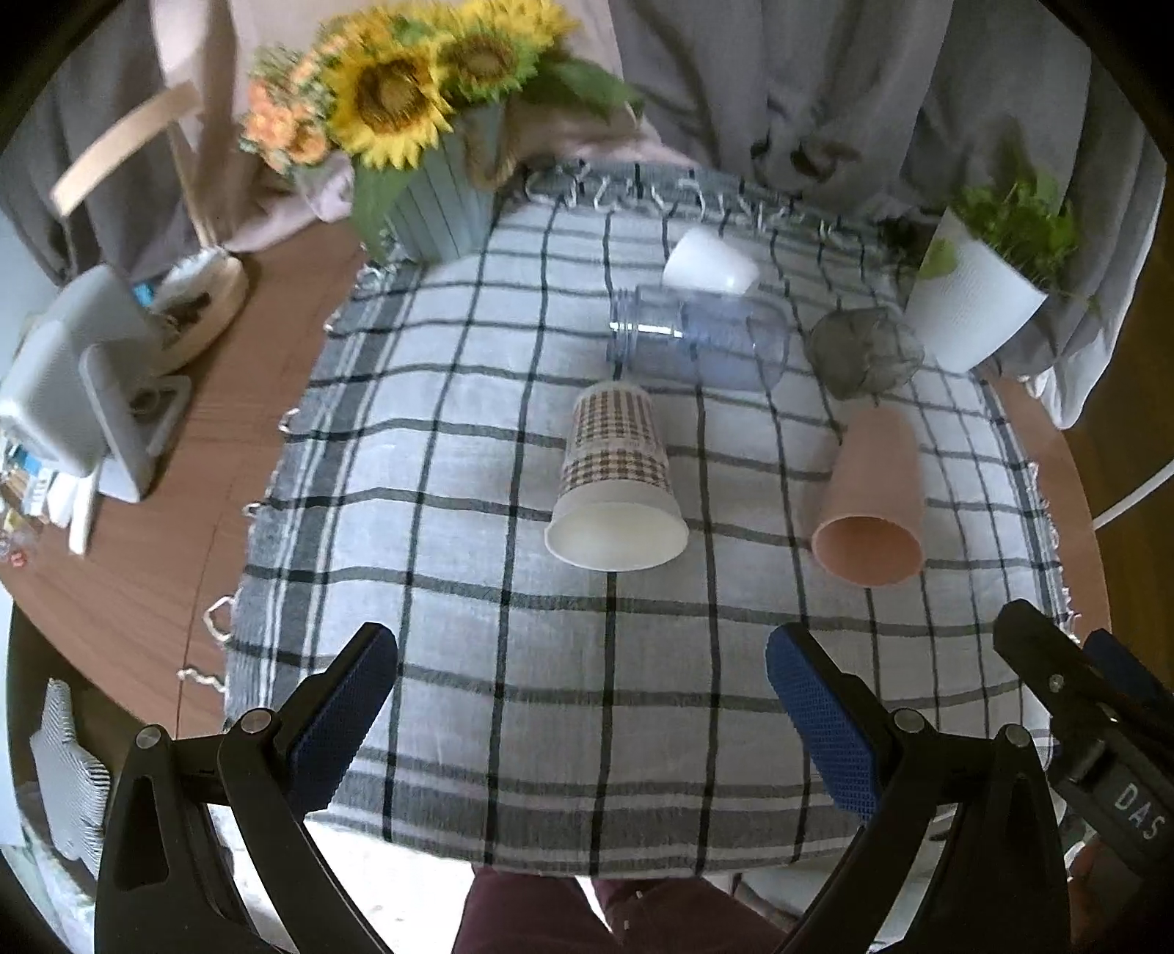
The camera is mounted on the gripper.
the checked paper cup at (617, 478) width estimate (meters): 0.058
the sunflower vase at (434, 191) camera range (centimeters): 29.9
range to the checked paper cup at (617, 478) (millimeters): 211
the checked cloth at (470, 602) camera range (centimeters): 24.7
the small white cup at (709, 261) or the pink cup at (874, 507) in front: pink cup
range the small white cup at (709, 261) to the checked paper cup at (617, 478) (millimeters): 216
